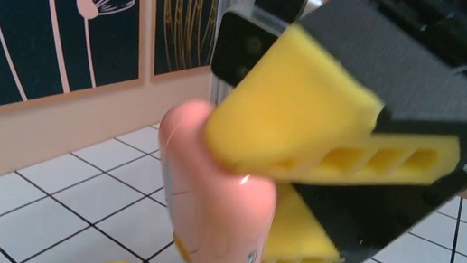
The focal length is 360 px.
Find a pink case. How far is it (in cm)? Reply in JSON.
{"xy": [220, 211], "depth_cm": 8.8}
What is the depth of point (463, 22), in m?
0.12
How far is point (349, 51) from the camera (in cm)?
9.0
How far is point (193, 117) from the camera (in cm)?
9.7
